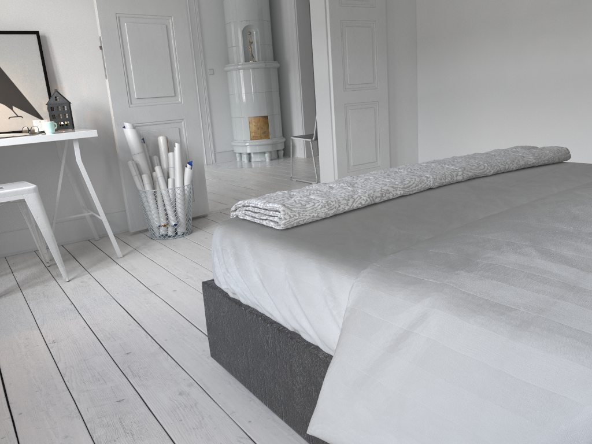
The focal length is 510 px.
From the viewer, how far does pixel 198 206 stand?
3.99 meters

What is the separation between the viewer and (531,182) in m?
1.69

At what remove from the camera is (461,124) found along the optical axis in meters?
4.87

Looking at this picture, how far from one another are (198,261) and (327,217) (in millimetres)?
1635

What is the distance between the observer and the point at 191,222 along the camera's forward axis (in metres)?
3.60

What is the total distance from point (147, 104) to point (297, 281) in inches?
109

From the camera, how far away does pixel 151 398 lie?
1.61 m

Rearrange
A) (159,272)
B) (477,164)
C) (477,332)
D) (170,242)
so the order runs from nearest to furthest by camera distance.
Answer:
1. (477,332)
2. (477,164)
3. (159,272)
4. (170,242)

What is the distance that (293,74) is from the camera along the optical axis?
7105 millimetres

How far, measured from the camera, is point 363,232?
1.31 meters

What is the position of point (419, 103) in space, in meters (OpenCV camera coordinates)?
(1.26, -1.19, 5.24)

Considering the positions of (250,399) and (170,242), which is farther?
(170,242)

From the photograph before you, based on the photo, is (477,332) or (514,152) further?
(514,152)

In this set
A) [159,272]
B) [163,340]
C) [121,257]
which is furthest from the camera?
[121,257]

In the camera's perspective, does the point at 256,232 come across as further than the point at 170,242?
No

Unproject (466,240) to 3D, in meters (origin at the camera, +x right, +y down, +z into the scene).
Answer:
(0.36, 0.04, 1.08)

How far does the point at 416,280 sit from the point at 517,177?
101 centimetres

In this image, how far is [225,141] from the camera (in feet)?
24.4

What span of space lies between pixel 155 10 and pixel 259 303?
9.51ft

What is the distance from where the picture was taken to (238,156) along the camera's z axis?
294 inches

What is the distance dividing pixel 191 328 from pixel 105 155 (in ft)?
6.51

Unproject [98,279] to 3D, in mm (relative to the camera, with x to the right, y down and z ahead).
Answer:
(-1065, 320, 2765)

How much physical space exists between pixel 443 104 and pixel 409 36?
29.9 inches
